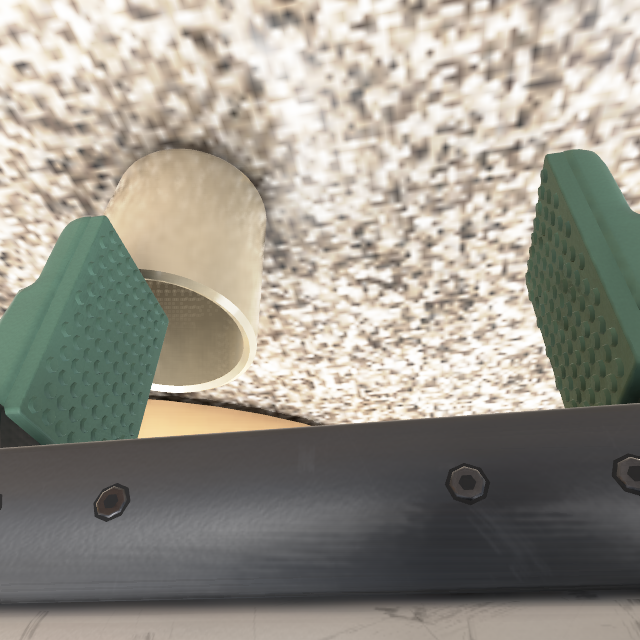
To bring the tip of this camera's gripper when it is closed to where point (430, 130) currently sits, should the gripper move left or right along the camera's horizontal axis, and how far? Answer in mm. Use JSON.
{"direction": "right", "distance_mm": 36}

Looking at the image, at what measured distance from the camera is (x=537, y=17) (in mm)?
156

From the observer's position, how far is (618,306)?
3.21 inches

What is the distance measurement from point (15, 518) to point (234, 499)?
2.9 centimetres

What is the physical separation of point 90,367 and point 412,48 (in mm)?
129

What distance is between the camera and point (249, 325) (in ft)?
0.529

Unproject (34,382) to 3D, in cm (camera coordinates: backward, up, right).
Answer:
(-9.4, -1.1, -5.0)

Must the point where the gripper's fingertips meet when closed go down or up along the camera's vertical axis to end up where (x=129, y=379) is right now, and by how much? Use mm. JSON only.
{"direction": "down", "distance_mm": 31}

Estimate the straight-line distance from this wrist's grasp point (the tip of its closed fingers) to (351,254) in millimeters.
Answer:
98

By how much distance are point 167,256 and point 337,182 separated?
0.254ft

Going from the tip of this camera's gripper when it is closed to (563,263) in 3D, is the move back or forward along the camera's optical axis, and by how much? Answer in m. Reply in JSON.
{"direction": "back", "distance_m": 0.026}

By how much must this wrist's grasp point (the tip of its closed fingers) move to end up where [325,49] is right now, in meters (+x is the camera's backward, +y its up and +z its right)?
(-0.033, 0.065, 0.000)

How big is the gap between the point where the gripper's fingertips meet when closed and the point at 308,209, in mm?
83

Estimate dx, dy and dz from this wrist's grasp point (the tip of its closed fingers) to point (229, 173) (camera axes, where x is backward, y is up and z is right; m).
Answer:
(-0.056, 0.034, -0.033)

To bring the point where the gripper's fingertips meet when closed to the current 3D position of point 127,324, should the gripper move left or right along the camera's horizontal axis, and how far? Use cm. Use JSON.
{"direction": "left", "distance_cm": 4.7}

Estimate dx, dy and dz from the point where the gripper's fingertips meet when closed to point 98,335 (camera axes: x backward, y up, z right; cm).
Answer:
(1.5, -2.0, -4.9)

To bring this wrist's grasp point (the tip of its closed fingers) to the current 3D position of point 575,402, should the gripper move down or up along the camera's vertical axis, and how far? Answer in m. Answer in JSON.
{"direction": "down", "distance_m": 0.033}

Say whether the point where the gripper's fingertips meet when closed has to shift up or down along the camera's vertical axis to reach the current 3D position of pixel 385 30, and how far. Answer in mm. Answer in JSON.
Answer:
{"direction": "up", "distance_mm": 68}

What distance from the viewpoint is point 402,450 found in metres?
0.065

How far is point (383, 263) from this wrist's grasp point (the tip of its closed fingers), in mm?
103
